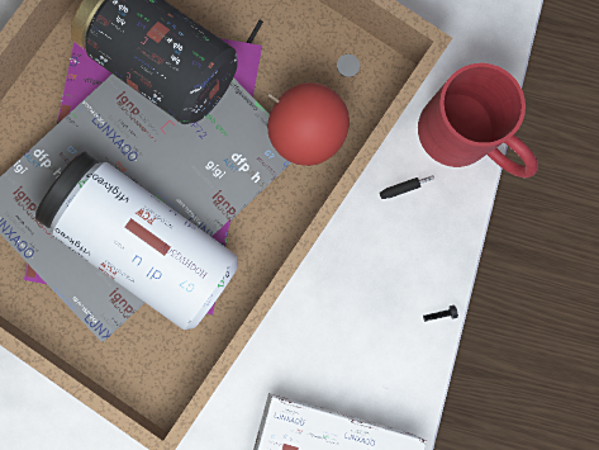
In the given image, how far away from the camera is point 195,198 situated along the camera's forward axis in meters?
0.863

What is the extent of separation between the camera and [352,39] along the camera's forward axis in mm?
913

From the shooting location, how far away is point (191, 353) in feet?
2.863

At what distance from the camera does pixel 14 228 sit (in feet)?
2.788

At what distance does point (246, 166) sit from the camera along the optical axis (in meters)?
0.869

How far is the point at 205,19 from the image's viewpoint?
2.971 feet

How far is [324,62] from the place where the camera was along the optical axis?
2.982 ft

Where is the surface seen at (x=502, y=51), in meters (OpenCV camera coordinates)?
(0.177, -0.152, 0.924)

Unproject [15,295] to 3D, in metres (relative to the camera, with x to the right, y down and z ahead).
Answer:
(-0.237, 0.059, 0.867)

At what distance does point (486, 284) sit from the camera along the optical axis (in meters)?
1.820

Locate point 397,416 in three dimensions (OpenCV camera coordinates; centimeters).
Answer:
(8.1, 15.9, 88.2)

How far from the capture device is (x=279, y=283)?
812mm
